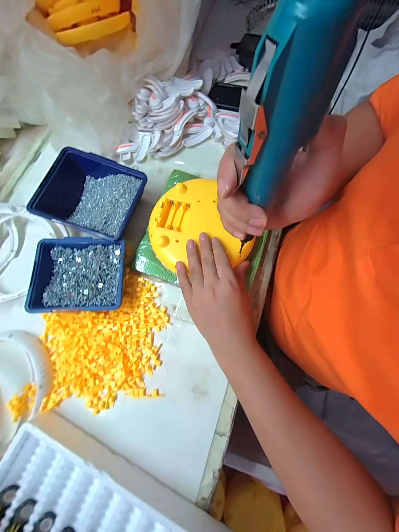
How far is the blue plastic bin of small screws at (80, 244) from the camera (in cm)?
31.6
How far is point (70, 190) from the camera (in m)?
0.322
